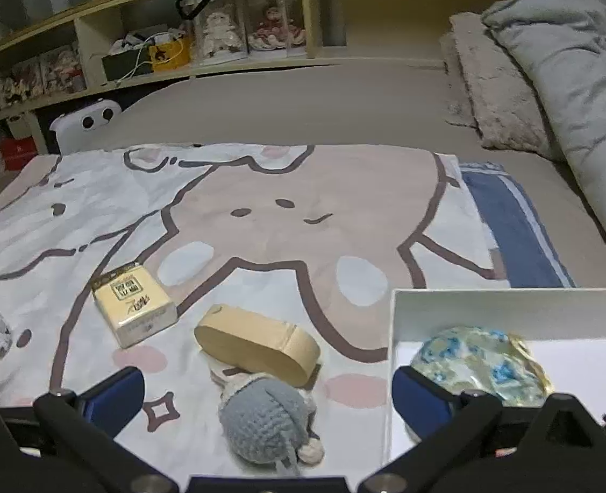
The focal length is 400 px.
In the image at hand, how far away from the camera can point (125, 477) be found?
0.052 meters

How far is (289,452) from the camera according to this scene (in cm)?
19.6

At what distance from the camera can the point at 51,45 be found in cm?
114.8

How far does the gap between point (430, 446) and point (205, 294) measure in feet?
0.954

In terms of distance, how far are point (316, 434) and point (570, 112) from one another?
20.92 inches

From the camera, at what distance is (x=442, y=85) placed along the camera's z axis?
2.703ft

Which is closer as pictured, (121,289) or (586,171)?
(121,289)

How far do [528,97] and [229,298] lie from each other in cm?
59.3

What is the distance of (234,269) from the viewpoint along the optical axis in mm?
360

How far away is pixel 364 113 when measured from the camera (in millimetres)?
717

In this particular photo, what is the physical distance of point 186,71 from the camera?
103.9 cm

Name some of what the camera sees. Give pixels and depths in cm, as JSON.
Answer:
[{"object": "white open box", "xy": [532, 312], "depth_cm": 25.1}, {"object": "oval box", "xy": [258, 342], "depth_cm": 25.1}, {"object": "yellow packet", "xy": [134, 304], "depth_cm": 29.4}, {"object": "crocheted ball", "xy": [263, 425], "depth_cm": 19.7}, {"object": "shiny blue-patterned packet", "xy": [473, 366], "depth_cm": 21.7}]

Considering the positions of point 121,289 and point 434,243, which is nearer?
point 121,289

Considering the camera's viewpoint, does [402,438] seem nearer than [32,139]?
Yes

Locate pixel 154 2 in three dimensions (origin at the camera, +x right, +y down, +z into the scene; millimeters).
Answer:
(-489, -852, 1125)

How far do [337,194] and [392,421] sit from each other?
0.280 meters

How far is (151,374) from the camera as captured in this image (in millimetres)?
269

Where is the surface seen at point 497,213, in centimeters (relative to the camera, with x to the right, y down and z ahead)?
(21.2, -3.8, 40.0)
